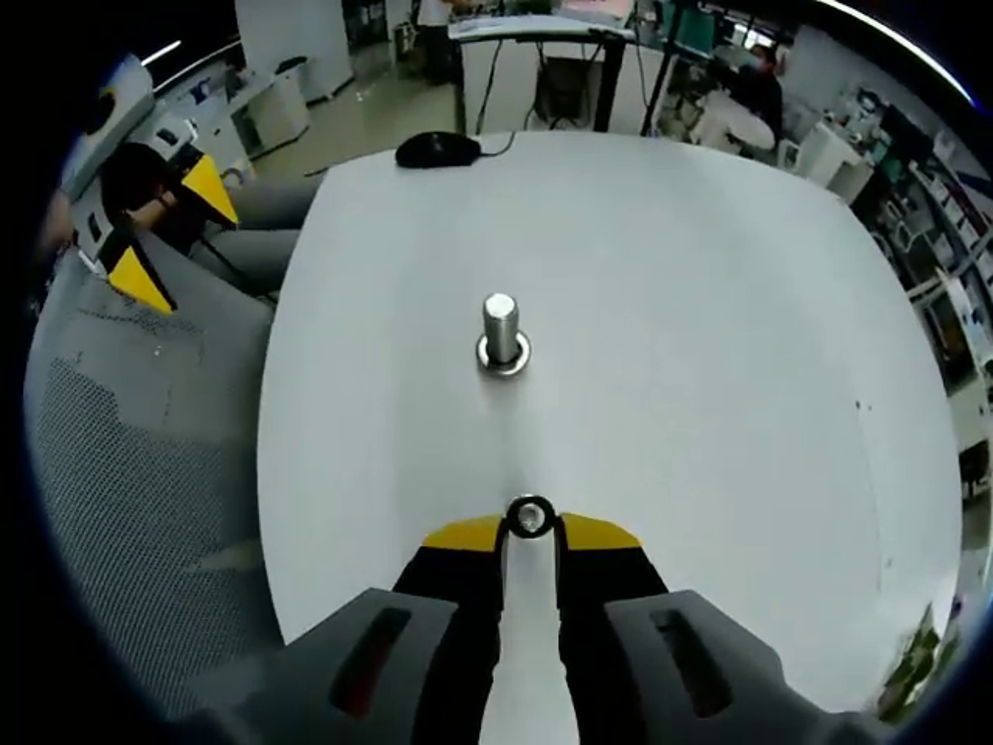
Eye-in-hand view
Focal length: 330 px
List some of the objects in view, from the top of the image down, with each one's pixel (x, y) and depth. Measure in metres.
1. black computer mouse: [425, 149]; 0.321 m
2. silver metal bolt: [503, 349]; 0.197 m
3. silver metal bolt: [531, 517]; 0.125 m

